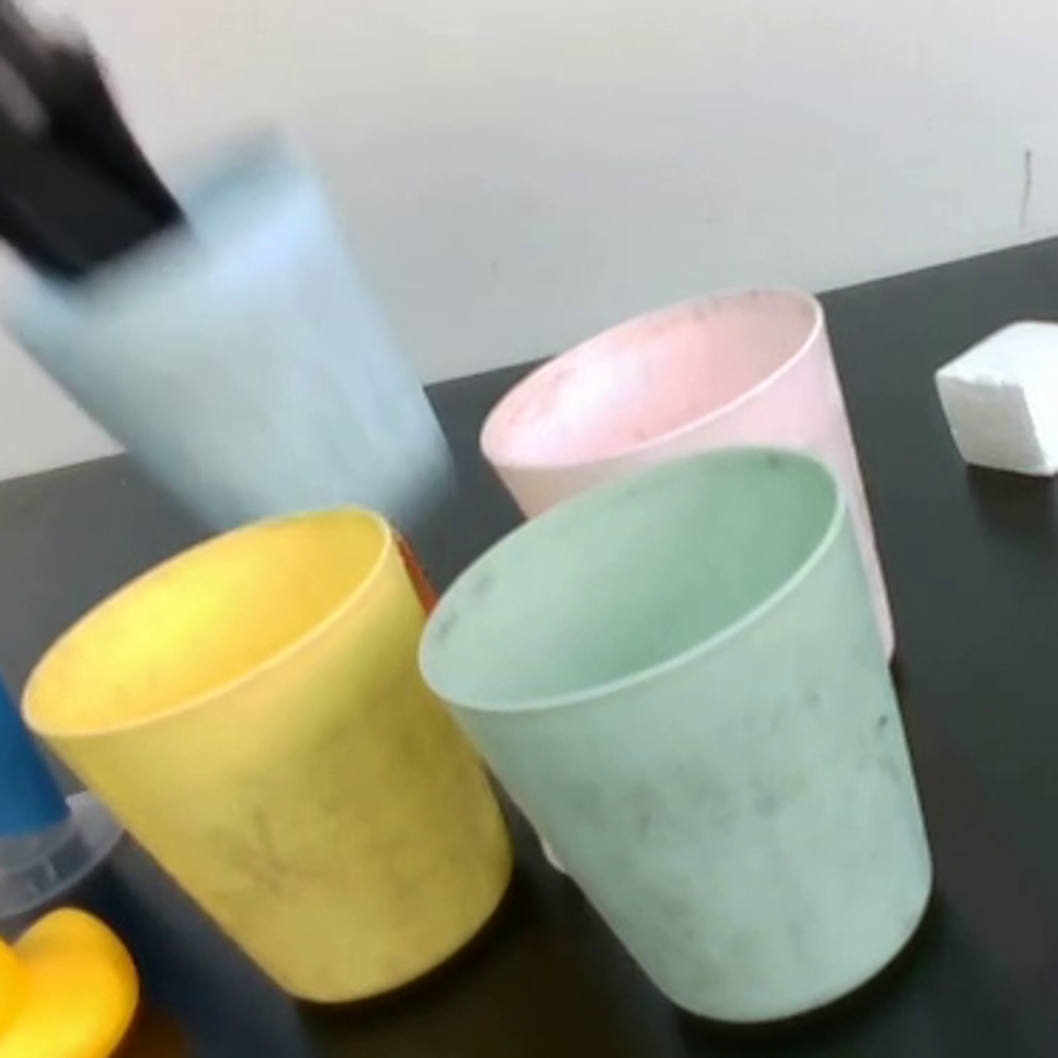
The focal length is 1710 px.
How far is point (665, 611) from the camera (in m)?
0.316
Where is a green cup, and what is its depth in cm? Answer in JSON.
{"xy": [650, 631], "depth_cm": 31.6}
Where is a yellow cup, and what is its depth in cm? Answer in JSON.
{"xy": [316, 823], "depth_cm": 31.6}
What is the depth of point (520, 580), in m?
0.307
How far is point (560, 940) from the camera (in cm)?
33.4
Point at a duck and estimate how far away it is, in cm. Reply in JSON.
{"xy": [7, 1028], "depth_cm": 36.0}
